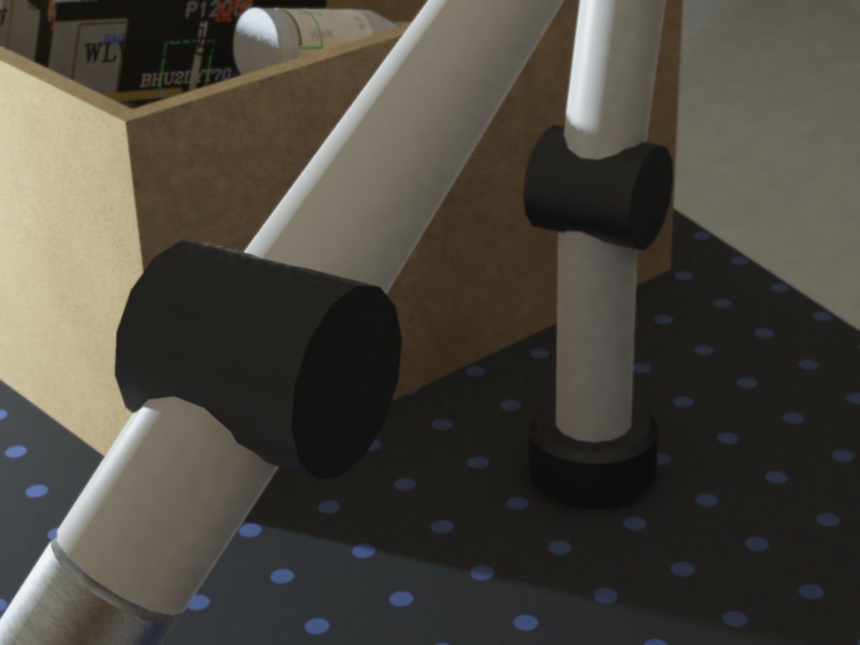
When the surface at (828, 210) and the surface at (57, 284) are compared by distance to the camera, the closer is the surface at (57, 284).
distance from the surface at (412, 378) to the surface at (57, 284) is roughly 21.5 centimeters
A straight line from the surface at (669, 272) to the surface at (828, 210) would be 193.1 centimeters long.
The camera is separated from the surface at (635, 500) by 91.4 centimeters.
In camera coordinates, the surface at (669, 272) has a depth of 114.6 centimeters.
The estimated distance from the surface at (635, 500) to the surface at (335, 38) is 33.6 centimeters.
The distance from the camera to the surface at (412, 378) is 101.5 centimeters.
